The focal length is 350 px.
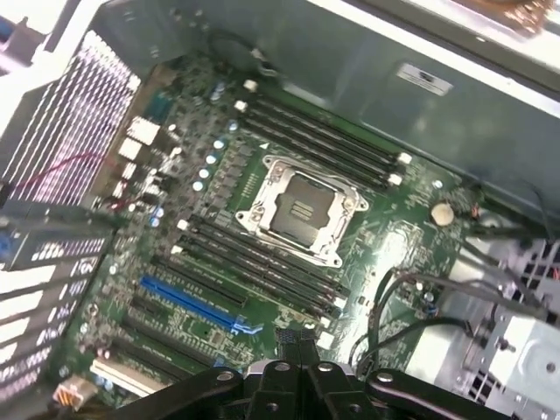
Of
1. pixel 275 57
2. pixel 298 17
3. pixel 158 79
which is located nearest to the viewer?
pixel 298 17

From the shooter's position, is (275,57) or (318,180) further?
(318,180)

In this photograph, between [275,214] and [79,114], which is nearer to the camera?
[79,114]

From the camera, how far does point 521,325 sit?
223 mm

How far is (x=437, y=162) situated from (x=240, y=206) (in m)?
0.181

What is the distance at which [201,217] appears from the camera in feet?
0.984

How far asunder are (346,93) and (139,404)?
0.247 m

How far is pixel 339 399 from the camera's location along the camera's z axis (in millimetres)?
87

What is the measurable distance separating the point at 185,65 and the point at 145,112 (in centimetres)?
6.0

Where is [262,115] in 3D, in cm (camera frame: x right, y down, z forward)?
(-1.5, -8.9, 30.9)

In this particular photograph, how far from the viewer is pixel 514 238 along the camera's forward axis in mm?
320

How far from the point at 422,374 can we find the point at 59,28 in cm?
37.4

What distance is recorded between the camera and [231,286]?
0.997 feet

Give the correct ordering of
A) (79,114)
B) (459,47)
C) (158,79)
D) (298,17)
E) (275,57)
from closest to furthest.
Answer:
(459,47) → (298,17) → (79,114) → (275,57) → (158,79)

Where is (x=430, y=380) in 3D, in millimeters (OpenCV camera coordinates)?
(139, 153, 315)

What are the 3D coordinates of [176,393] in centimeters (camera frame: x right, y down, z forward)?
(-2.7, 4.7, 9.0)

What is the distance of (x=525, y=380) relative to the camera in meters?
0.223

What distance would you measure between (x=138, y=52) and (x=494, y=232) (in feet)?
1.108

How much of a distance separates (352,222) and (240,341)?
14.4cm

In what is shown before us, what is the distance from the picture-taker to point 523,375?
22.3cm

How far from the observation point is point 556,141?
18.4 centimetres

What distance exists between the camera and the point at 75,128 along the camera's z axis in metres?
0.226

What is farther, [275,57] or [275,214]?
[275,214]
